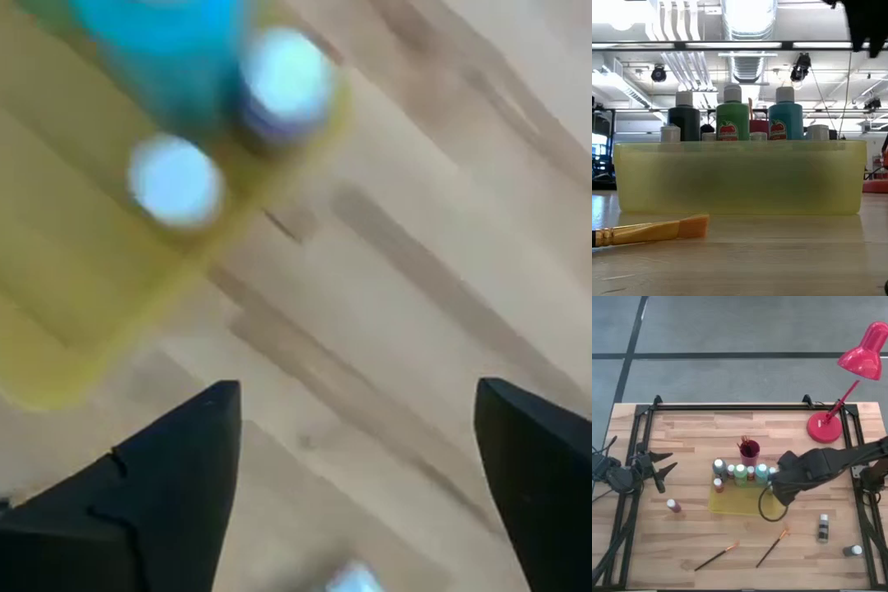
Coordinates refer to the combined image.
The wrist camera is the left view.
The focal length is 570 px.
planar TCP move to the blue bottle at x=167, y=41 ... left 0.051 m, then up 0.069 m
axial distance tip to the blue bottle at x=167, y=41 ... 0.070 m
